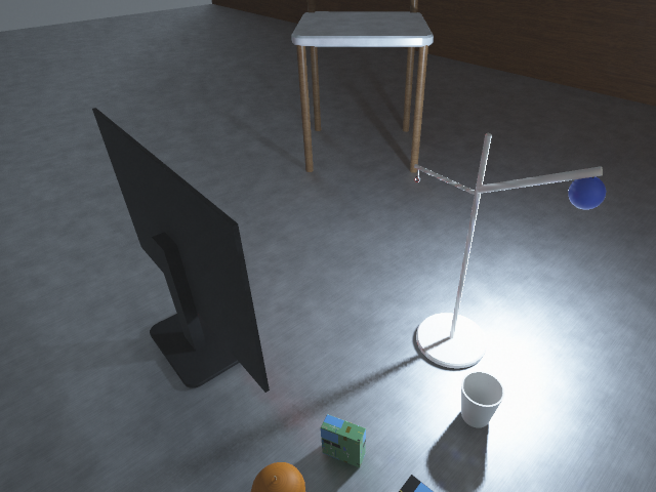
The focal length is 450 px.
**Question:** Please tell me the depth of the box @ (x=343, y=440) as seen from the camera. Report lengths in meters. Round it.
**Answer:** 0.74 meters

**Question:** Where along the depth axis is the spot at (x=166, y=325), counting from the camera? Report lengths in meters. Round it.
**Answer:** 1.05 meters

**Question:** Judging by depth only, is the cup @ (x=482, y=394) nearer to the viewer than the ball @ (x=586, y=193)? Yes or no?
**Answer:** no

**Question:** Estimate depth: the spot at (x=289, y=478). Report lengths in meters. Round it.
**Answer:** 0.69 meters

